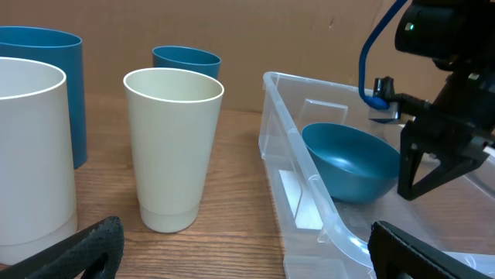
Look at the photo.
Query: Suppose someone pokes the dark blue cup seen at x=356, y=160 so it slides left in the picture; does it go toward the centre or away from the centre of the frame?
Result: toward the centre
Query: Which way should the wrist shift in the image, right or left, to go from hovering above the cream tumbler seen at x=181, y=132 to hovering above the dark blue cup?
Result: right
Query: If a depth cutoff kept only the closer of the cream tumbler and the dark blue cup, would the cream tumbler be kept?
Result: yes
